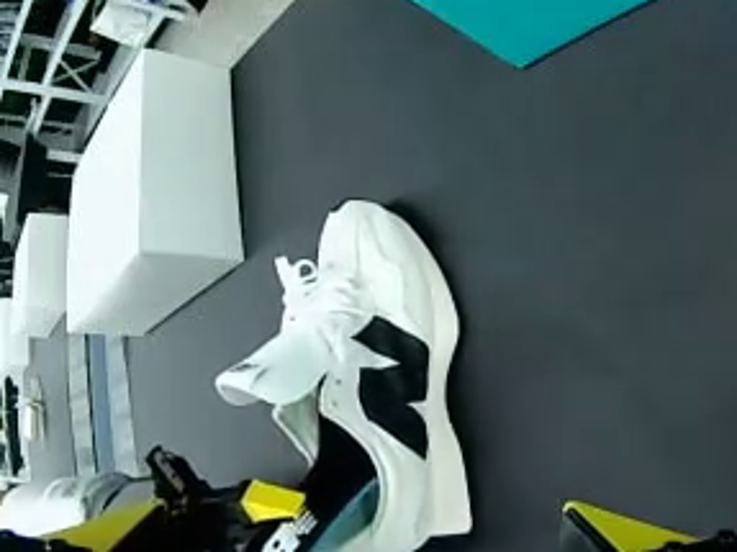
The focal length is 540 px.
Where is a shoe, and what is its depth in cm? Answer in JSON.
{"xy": [355, 370], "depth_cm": 37.2}
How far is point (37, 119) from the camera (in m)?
3.69
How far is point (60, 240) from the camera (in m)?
1.48
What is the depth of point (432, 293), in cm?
40.6
